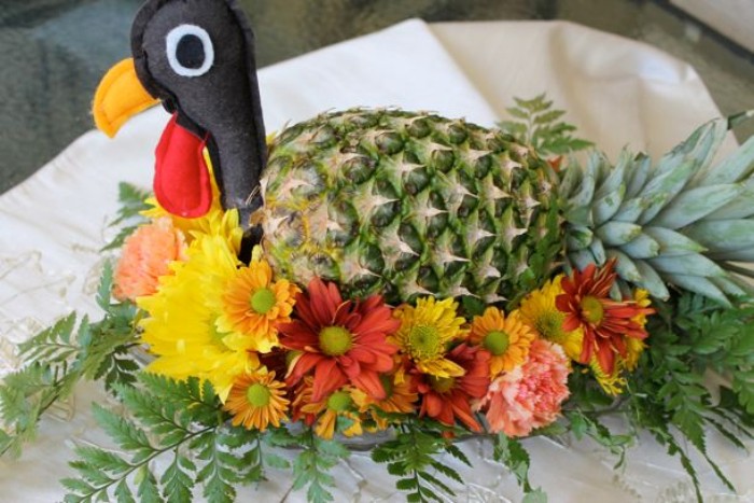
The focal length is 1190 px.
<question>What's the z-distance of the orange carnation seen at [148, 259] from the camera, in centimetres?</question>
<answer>Roughly 63.6 centimetres</answer>
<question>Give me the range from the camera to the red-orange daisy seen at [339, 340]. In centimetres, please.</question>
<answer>Roughly 58.2 centimetres</answer>
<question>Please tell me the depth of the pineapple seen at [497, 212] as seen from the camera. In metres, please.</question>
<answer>Roughly 0.610 metres</answer>
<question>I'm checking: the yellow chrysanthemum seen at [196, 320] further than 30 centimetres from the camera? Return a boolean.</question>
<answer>True</answer>
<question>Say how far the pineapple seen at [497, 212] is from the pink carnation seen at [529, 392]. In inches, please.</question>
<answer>Roughly 3.7 inches</answer>
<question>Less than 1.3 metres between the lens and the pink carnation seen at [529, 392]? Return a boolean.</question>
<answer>True</answer>
